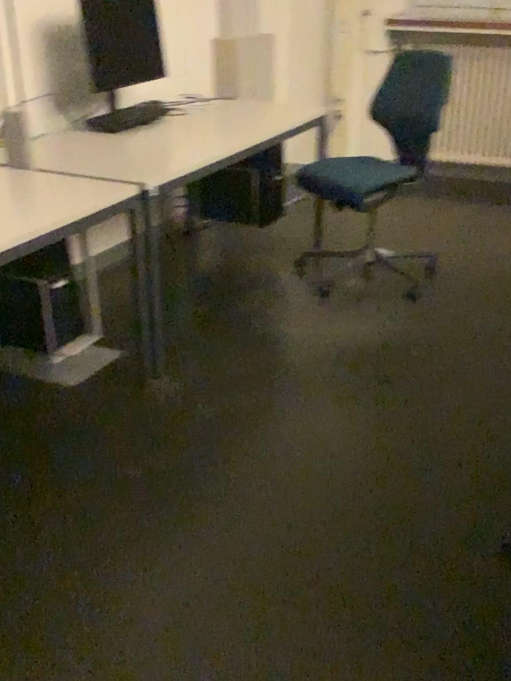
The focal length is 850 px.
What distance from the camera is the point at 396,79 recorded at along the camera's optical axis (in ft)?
12.5

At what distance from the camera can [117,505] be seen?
2393 mm

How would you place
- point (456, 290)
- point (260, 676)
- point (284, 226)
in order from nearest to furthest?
1. point (260, 676)
2. point (456, 290)
3. point (284, 226)

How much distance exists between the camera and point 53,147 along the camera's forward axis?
3.19 metres

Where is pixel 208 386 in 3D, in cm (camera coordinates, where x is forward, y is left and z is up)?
(304, 17, -16)

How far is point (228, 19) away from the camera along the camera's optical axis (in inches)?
189

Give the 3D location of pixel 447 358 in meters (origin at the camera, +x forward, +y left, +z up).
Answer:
(3.24, -0.74, -0.07)

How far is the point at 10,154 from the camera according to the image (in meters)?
2.89

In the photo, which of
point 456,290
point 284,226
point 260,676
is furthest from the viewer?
point 284,226

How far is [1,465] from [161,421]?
1.71ft

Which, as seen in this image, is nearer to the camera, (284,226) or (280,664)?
(280,664)

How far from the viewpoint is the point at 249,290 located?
3878 mm

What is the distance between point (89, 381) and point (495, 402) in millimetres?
1439

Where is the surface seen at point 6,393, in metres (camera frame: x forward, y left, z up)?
(3.00, 0.88, -0.19)

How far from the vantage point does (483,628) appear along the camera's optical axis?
1935 millimetres

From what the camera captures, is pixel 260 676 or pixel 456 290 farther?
pixel 456 290

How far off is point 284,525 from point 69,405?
974 mm

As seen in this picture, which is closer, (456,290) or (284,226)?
(456,290)

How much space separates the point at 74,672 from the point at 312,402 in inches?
53.0

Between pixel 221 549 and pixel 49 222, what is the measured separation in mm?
1027

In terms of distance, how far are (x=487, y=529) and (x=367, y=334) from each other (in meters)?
1.30

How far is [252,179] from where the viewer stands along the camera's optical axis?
4195 mm

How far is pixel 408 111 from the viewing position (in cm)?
380
